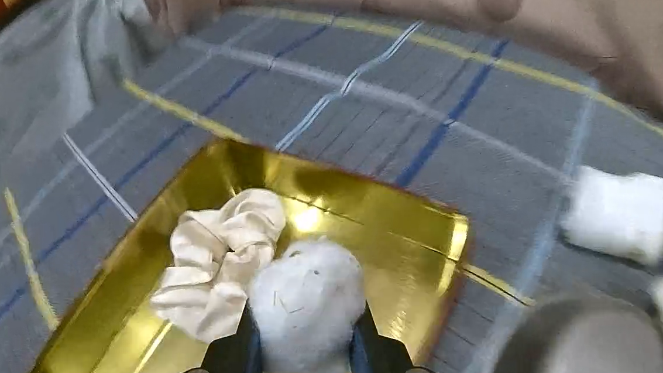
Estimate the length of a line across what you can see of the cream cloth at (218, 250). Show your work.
Physical size ≈ 9.6 cm
Edges: (177, 328), (253, 188)
Apparent size = sqrt((253 - 177)^2 + (328 - 188)^2) = 159 px
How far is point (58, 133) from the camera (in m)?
0.695
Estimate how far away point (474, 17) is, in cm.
32.3
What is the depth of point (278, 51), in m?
0.388
